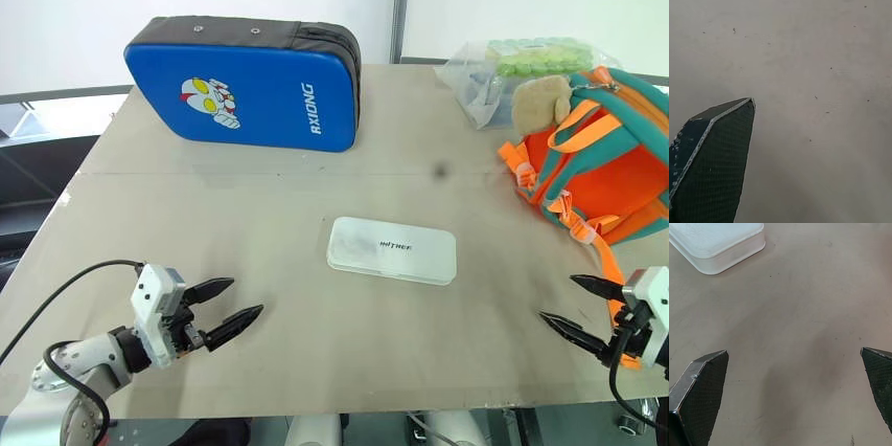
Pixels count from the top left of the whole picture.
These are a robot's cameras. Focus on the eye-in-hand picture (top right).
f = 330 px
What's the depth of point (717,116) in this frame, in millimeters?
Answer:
79
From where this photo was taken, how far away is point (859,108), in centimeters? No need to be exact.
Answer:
13
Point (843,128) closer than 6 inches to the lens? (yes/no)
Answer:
Yes
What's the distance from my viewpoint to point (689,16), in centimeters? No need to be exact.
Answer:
14
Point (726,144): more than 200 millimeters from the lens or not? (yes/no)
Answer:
No
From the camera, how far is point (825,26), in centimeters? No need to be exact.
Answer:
15
